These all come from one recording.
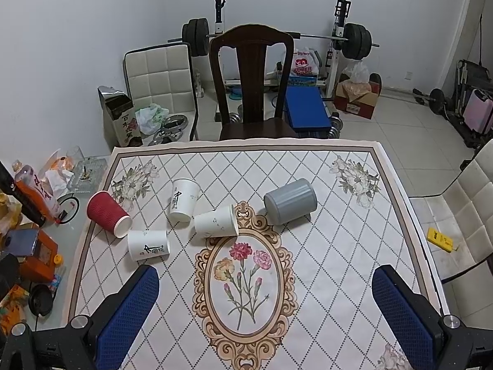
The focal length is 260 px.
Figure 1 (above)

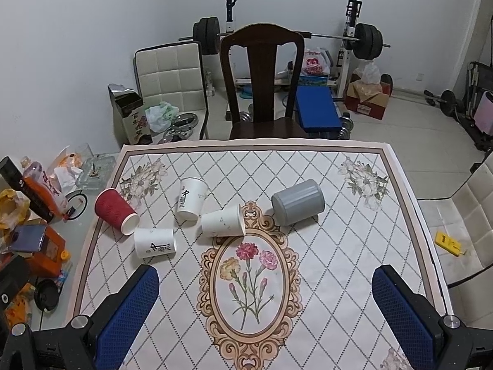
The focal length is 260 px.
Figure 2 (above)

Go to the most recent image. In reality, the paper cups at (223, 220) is 6.0 centimetres wide.
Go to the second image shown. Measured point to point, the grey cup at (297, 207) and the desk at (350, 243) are 15.9 centimetres apart.
